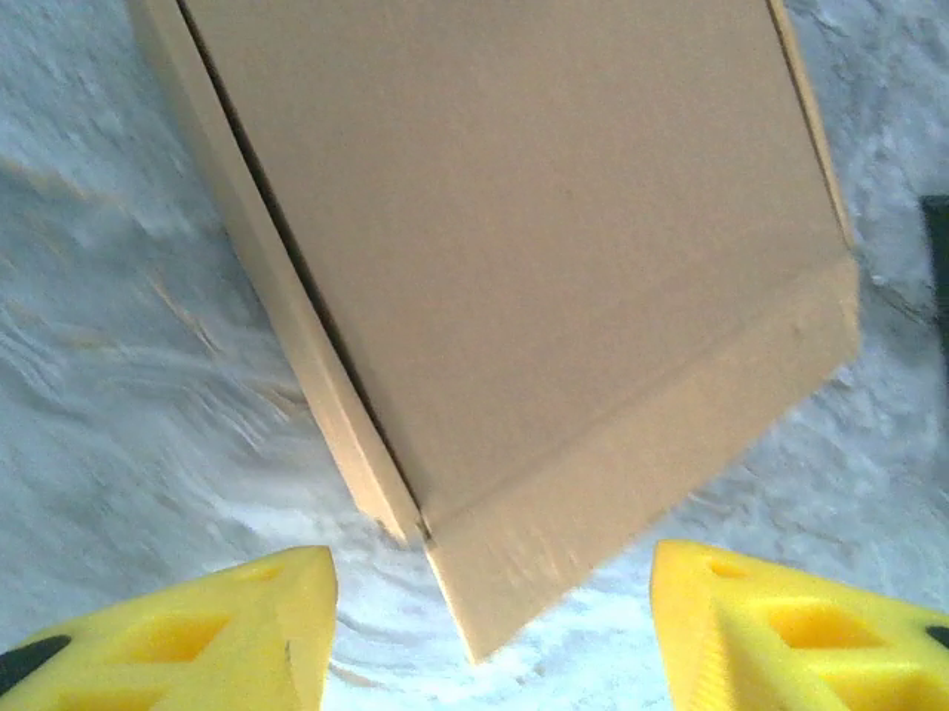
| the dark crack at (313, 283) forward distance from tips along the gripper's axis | 5.1 cm. |
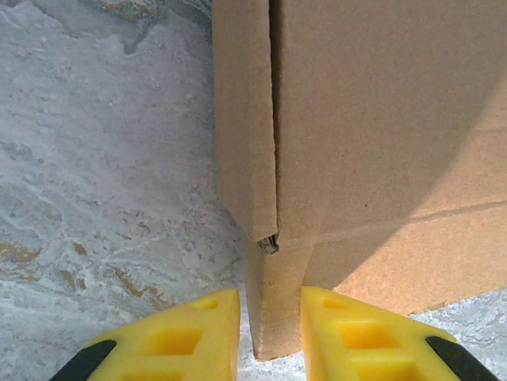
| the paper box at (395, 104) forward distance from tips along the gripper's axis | 2.1 cm. |
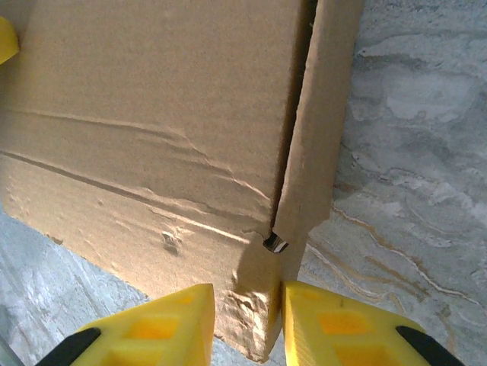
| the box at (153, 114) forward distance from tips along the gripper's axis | 3.5 cm. |
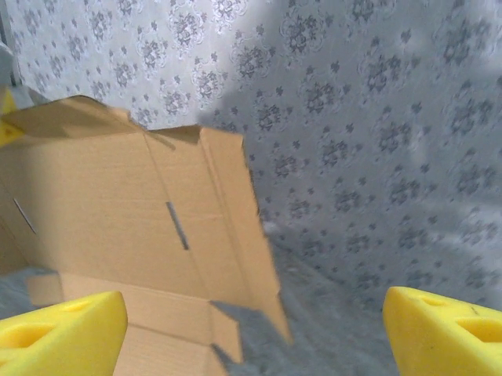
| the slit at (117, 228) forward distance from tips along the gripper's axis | 14.4 cm. |
